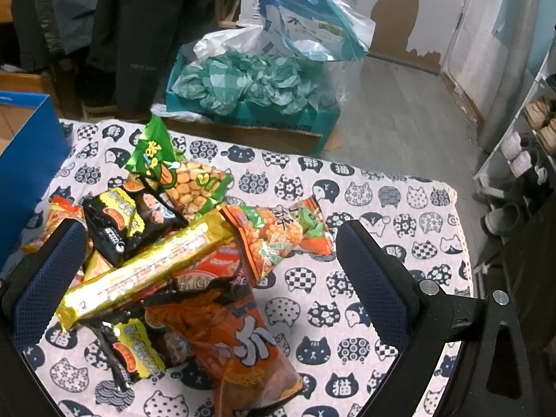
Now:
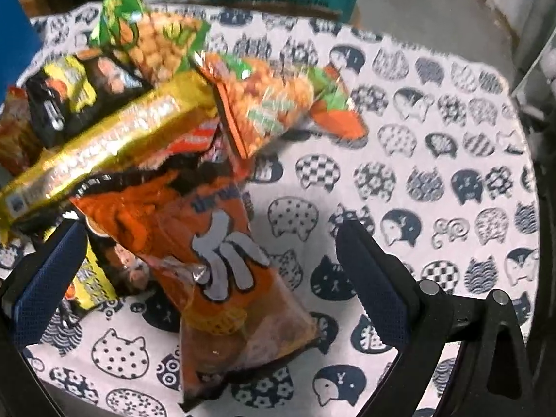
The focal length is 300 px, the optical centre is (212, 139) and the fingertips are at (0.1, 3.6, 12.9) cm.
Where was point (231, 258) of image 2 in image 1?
[257, 341]
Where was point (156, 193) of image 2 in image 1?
[207, 305]
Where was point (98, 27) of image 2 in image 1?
[135, 157]
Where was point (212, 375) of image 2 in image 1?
[241, 410]
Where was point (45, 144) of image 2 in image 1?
[110, 262]
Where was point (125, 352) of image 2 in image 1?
[170, 405]
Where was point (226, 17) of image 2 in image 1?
[233, 153]
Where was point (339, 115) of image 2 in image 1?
[317, 240]
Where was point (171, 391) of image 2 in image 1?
out of view
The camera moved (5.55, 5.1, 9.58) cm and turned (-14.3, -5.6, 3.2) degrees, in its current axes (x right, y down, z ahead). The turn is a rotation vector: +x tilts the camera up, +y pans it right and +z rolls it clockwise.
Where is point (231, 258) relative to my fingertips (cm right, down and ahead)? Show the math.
Same point in image 1: (257, 341)
Lens distortion: too large to triangulate
Depth ≈ 13.0 cm
Right of the camera ≈ 0.9 cm
Down from the camera ≈ 5.5 cm
Offset = (right, down, depth) - fingertips = (0.9, 5.5, 13.0) - (0.1, 3.6, 12.9) = (0.8, 1.9, 0.1) cm
If I closed now, would that point be between the fingertips? maybe
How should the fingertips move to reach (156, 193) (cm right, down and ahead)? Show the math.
Same point in image 1: (207, 305)
Lens distortion: noticeable, but triangulation still works here
With the camera's turn undone = (207, 305) rotated by (14.3, 5.6, -3.2) degrees = (242, 217)
Shift in x = 242 - 156 = 86 px
Pixels from centre = 242 - 212 = 30 px
Depth = (focal length · move right - pixels from centre · move ahead) / shift = (300 · 5.55 - 30 · 9.58) / 86 = (1665 - 287.4) / 86 = 1377.6 / 86 = 16.0 cm
Right of the camera = (x - centre x) · depth / focal length = (156 - 212) · 16.0 / 300 = -3.0 cm
Down from the camera = (y - centre y) · depth / focal length = (193 - 139) · 16.0 / 300 = 2.9 cm
Offset = (right, down, depth) - fingertips = (-3.0, 2.9, 16.0) - (0.1, 3.6, 12.9) = (-3.1, -0.7, 3.1) cm
If I closed now, would that point be between the fingertips? no
